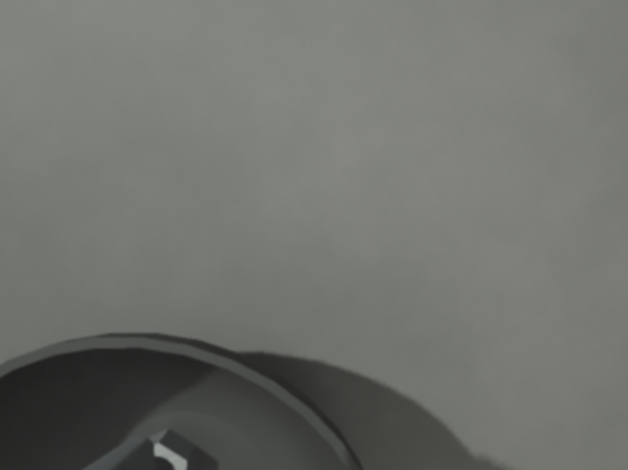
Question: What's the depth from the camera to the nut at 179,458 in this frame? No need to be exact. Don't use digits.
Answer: Nine inches

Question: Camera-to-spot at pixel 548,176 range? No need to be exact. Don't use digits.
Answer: Eight inches

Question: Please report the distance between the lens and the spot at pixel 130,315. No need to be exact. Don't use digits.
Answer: Nine inches

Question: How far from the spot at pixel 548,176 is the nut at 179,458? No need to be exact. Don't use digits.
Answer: Six inches

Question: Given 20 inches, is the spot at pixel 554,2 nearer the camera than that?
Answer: Yes

